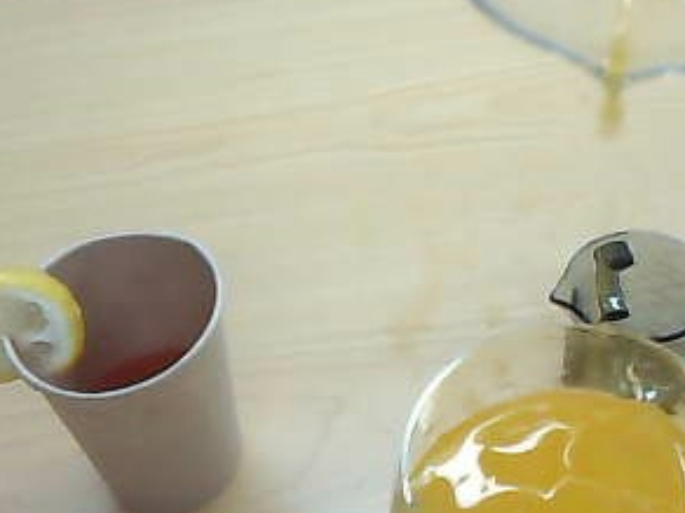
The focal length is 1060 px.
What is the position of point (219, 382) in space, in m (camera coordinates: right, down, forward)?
(-0.044, 0.046, 0.392)

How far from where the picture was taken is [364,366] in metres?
0.469

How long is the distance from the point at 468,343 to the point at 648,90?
0.207m

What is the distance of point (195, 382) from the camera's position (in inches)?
14.75

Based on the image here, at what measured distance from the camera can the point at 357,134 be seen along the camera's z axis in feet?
1.910

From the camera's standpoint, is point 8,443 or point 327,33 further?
point 327,33

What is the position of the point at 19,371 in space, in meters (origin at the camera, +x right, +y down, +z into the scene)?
(-0.105, 0.038, 0.367)

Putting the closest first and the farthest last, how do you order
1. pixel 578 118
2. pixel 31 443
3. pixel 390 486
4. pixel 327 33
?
1. pixel 390 486
2. pixel 31 443
3. pixel 578 118
4. pixel 327 33

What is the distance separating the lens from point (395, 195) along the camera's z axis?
1.788 ft

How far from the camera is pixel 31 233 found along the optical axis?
0.555m

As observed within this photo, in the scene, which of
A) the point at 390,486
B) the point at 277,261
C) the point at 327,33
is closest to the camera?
the point at 390,486

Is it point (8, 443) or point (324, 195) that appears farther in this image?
point (324, 195)

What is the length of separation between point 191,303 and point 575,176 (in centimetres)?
22.5

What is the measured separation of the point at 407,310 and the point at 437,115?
14.3cm

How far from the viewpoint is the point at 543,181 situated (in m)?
0.539

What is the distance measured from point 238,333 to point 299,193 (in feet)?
0.314

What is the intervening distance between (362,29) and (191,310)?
29.5 cm

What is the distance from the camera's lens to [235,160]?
57.9 centimetres

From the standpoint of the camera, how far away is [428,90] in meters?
0.604

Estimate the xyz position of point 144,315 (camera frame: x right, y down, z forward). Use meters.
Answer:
(-0.076, 0.023, 0.425)

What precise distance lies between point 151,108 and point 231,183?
0.284 feet

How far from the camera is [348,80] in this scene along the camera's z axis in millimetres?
618

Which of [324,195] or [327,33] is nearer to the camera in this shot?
[324,195]
